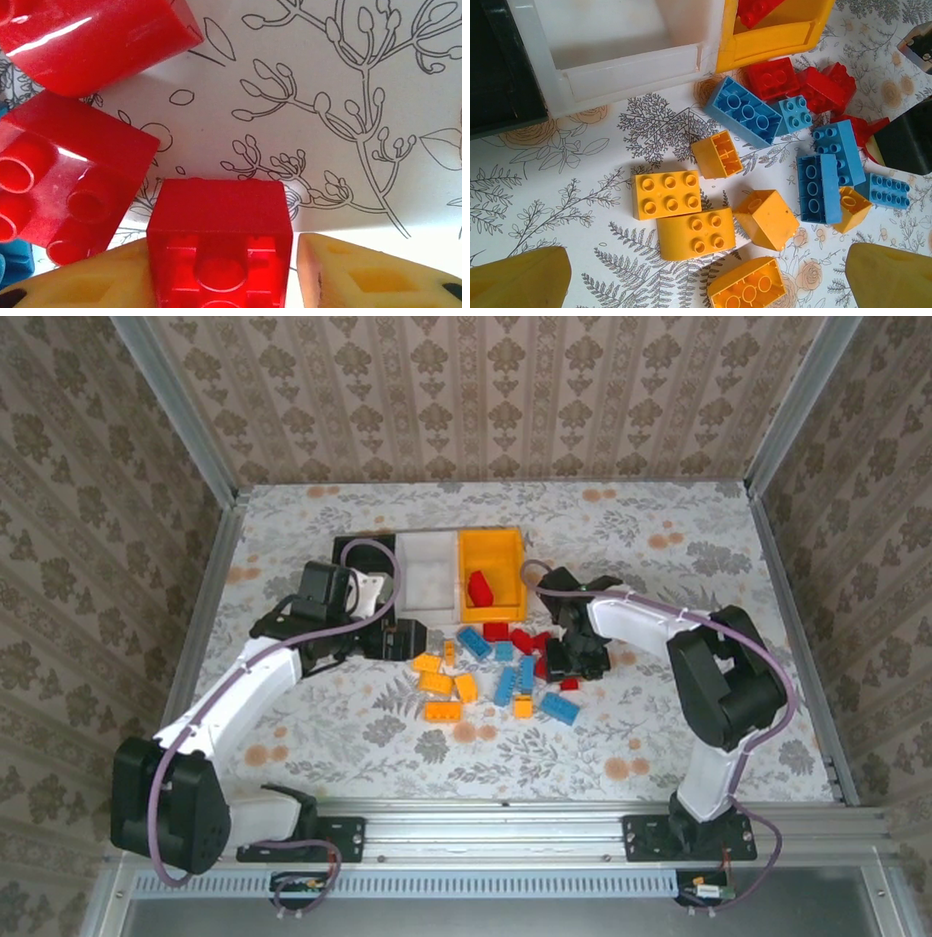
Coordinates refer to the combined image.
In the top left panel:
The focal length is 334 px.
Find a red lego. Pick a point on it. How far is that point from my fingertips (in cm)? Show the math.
Where the fingertips would meet: at (232, 249), depth ≈ 9.3 cm
Red lego: at (217, 234), depth ≈ 7.4 cm
Ahead = object depth − fingertip depth = 7.4 − 9.3 = -1.9 cm
Right of the fingertips ≈ -0.4 cm
Down from the fingertips ≈ -1.1 cm
Distance = √(ahead² + right² + down²) = √((-1.9)² + (-0.4)² + (-1.1)²) = 2.2 cm
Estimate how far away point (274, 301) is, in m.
0.081
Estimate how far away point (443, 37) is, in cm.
7.4
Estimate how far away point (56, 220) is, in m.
0.077
